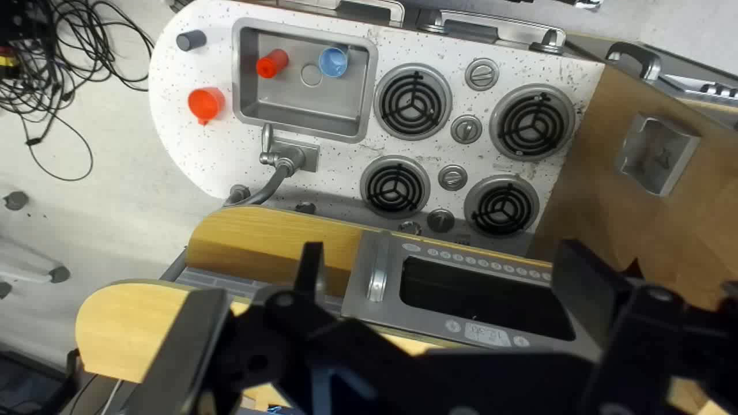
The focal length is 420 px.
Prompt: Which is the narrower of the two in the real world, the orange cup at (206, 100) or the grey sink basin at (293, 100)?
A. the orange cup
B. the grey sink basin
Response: A

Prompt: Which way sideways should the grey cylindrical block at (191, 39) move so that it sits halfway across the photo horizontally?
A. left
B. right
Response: B

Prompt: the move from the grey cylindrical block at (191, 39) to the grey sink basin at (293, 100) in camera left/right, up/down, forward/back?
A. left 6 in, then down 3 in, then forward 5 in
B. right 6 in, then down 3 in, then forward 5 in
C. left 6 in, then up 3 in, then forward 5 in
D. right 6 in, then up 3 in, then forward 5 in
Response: B

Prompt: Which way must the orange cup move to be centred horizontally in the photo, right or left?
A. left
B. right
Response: B

